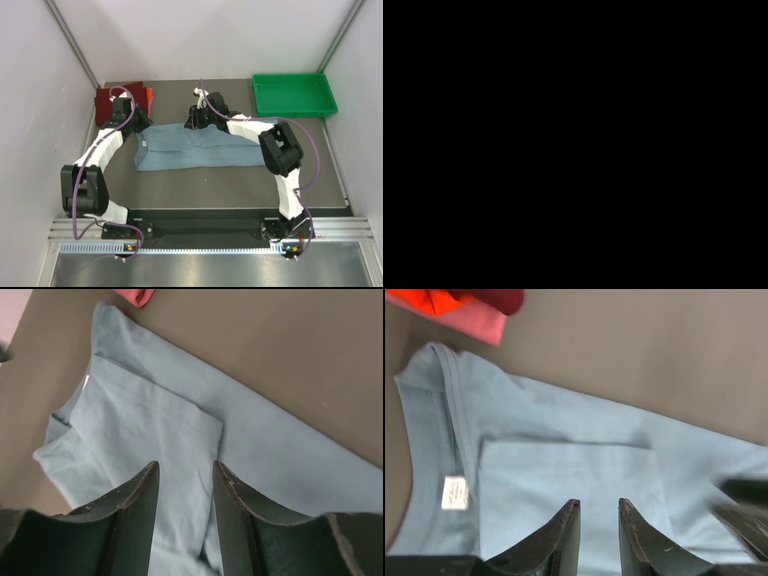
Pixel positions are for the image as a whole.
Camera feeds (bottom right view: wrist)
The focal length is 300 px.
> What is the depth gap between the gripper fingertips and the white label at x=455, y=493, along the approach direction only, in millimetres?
46 millimeters
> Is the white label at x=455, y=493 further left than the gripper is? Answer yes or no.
Yes
